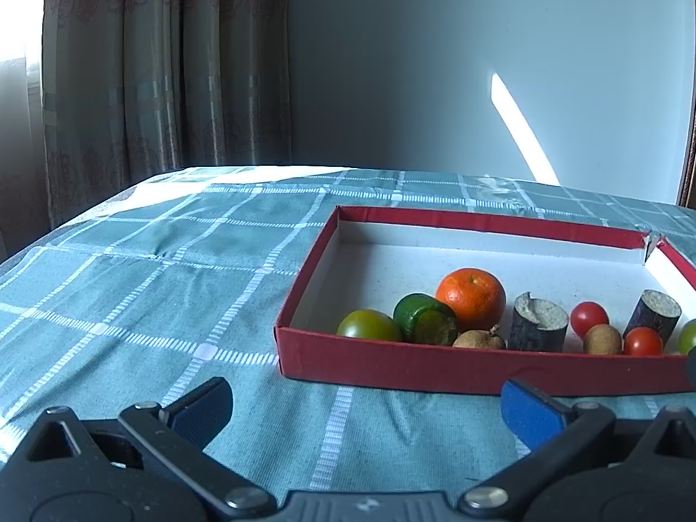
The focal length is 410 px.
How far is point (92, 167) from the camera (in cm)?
74.3
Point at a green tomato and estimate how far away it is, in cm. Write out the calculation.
Location: (368, 324)
Opposite edges: (341, 322), (399, 326)
Span in pixels = sqrt((399 - 341)^2 + (326 - 322)^2) = 58 px
True span: about 3.1 cm
Depth = focal length * true span / span in pixels = 410 * 3.1 / 58 = 21.9 cm
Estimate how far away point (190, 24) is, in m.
0.802
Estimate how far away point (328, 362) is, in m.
0.204
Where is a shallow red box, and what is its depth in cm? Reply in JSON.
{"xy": [368, 257], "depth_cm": 34.4}
